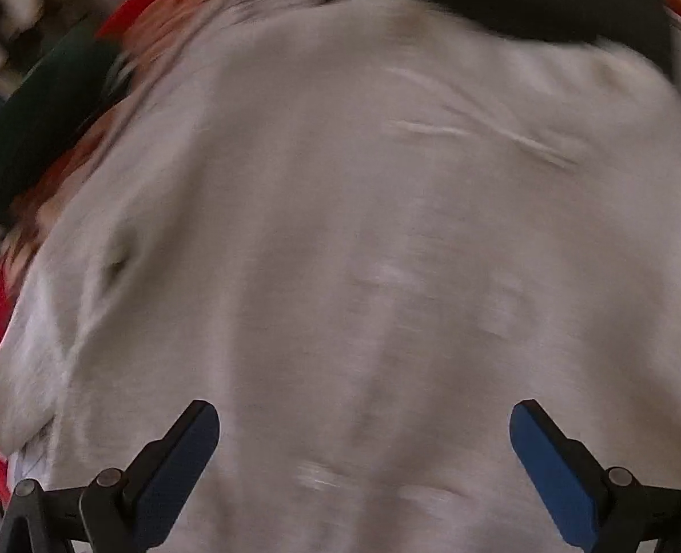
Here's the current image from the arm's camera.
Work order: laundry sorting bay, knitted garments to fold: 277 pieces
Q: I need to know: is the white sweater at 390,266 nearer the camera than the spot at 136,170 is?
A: Yes.
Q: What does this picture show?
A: A slightly blurry close view of a large, pale greyish-beige piece of fabric between two gripper fingers, with red, brown, dark green and black items around its edges.
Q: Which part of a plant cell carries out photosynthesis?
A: The chloroplast
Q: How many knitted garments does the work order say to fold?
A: The work order says to fold 277 pieces.
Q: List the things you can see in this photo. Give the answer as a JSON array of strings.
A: ["large light greyish-beige cloth", "two black gripper fingers with blue pads", "dark green item", "reddish-brown fabric", "bright red material", "black item at the top edge"]
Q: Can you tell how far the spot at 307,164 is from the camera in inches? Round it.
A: 8 inches.
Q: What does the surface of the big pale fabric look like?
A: Plain, with soft folds and wrinkles
